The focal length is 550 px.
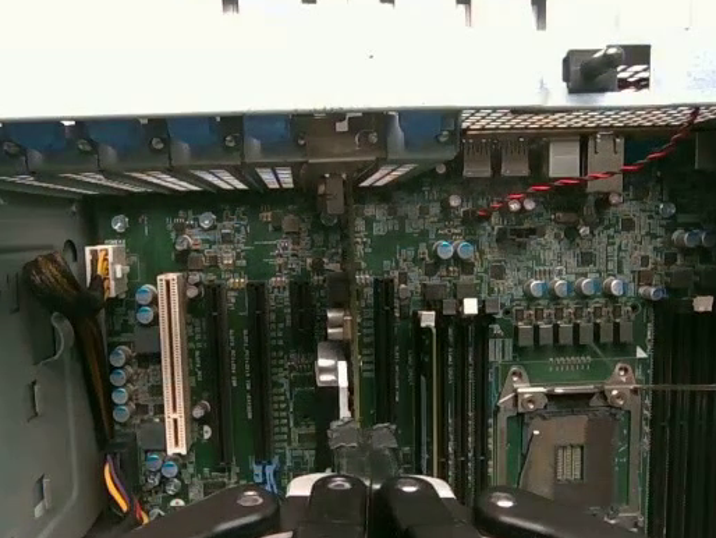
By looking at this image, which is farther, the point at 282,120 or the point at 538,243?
the point at 538,243

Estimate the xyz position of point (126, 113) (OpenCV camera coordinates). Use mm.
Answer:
(-49, -33, 113)

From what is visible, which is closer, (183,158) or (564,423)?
(183,158)

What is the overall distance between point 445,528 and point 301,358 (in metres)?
0.183

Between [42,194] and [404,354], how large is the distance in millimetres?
178

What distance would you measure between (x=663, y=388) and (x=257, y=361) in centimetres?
19.6

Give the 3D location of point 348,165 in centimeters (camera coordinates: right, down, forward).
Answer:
(-0.3, -3.1, 16.6)

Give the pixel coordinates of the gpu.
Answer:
(343,343)

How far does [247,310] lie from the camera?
266 millimetres

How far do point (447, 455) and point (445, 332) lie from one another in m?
0.064

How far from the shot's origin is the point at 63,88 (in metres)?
0.110

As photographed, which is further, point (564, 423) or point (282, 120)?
point (564, 423)

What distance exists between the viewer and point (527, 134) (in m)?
0.245

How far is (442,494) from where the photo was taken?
11.3cm

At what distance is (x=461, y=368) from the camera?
0.276 m

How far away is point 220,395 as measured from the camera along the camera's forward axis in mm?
264

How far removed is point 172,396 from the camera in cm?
25.3

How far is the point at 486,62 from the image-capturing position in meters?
0.119
